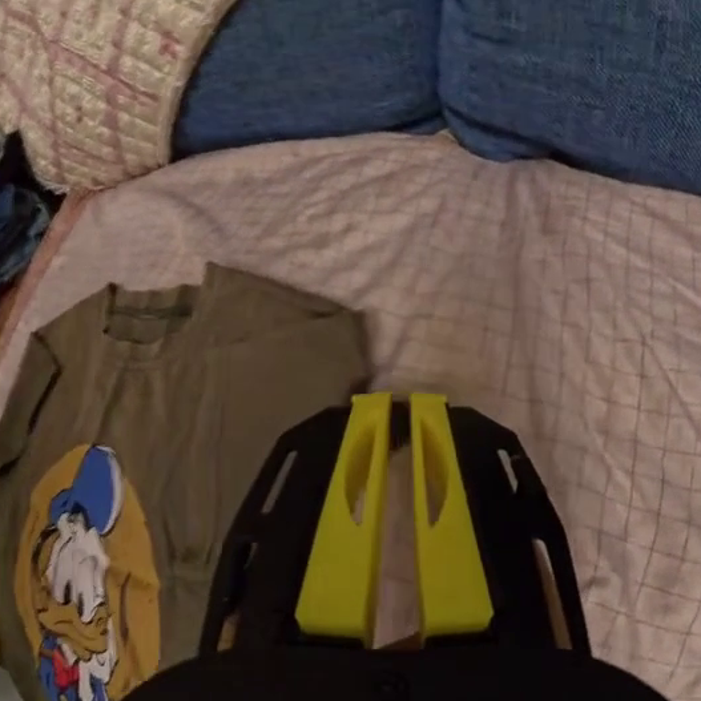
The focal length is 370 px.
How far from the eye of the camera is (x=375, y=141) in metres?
0.331

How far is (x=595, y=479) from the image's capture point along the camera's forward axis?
15.0cm

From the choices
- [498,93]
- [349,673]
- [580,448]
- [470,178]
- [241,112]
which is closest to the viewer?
[349,673]

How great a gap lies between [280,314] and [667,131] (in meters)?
0.289

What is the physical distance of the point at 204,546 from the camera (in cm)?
19.5

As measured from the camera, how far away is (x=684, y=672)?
0.085m

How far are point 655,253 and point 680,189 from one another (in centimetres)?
7.3

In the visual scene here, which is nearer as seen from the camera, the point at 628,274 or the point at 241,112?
the point at 628,274

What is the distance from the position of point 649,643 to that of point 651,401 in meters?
0.128

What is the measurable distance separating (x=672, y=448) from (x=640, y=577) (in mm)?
70

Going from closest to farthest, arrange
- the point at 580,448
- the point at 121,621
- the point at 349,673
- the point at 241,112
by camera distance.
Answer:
the point at 349,673, the point at 580,448, the point at 121,621, the point at 241,112

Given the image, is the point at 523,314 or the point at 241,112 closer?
the point at 523,314

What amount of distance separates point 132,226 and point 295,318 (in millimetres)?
311

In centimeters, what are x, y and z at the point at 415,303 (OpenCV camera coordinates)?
(4.0, -3.0, 23.3)

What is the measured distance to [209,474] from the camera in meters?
0.215

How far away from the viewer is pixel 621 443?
15.3 centimetres

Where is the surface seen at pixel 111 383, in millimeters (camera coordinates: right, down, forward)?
(-205, 22, 289)

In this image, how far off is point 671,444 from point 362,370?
176mm

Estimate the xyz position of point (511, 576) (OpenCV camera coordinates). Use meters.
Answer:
(0.029, 0.042, 0.057)

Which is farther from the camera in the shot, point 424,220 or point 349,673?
point 424,220

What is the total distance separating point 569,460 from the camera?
0.523ft

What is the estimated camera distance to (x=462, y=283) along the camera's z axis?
0.231 meters

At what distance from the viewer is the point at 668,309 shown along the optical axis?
0.174 meters
